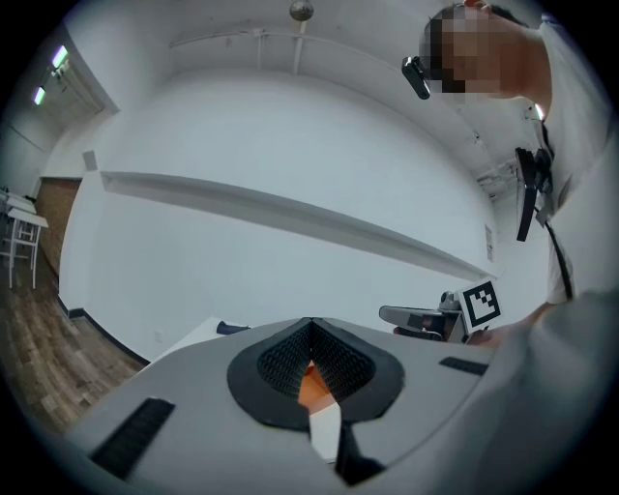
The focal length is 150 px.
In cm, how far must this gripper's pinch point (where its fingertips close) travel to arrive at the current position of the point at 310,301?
92.2

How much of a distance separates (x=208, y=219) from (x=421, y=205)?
1.745 meters

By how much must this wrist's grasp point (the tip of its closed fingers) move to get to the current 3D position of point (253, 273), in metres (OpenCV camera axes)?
(-0.384, 0.120, 0.809)

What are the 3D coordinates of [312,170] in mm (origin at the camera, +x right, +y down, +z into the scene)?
(14, -519, 923)

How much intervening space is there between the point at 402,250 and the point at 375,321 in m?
0.661

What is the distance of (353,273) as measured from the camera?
3.486 feet

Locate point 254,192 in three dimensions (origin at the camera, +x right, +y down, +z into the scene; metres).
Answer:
(-0.342, -0.332, 0.830)

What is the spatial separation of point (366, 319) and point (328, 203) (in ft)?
3.023

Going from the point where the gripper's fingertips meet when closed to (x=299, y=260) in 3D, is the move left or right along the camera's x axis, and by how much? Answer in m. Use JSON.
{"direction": "left", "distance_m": 0.087}

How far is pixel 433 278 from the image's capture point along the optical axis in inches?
49.25

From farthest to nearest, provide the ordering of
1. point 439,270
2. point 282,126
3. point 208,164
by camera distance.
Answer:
point 439,270
point 282,126
point 208,164

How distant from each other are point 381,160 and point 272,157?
2.948ft

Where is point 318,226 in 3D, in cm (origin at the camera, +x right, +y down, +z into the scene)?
(5.7, -14.7, 104.9)

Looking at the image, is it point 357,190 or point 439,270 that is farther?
point 439,270

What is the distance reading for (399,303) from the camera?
44.26 inches

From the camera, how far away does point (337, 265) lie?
1043mm

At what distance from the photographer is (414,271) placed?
1.198 meters

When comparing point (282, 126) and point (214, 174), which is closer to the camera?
point (214, 174)

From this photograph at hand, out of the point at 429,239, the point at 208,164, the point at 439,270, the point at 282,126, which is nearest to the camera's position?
the point at 208,164

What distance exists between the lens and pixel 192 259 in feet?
2.754

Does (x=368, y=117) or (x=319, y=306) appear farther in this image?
(x=368, y=117)

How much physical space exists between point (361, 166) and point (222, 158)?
100.4 cm

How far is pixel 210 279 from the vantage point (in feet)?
2.792

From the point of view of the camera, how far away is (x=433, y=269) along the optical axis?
1265 millimetres

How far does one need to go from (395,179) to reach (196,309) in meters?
1.825

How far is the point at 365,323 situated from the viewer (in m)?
1.034

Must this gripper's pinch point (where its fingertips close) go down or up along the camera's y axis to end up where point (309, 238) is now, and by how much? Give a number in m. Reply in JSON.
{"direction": "up", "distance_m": 0.115}
